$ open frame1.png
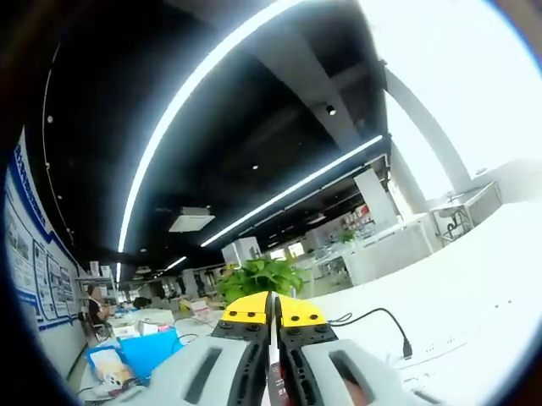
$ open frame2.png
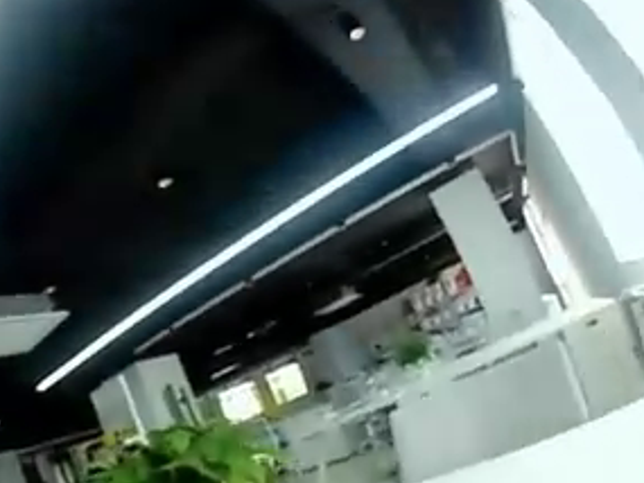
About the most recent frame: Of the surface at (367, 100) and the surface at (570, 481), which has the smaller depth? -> The surface at (570, 481)
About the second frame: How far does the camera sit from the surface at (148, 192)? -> 10.6ft
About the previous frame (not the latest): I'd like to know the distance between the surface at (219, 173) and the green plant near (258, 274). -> 8.9ft
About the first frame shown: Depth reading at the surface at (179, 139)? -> 6.6ft
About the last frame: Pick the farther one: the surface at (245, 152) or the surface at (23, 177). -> The surface at (245, 152)
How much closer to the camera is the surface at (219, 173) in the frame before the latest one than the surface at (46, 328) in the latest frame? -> 2.5ft
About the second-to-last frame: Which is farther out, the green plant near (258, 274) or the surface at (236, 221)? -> The surface at (236, 221)
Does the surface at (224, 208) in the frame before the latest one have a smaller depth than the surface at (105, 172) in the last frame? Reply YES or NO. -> NO
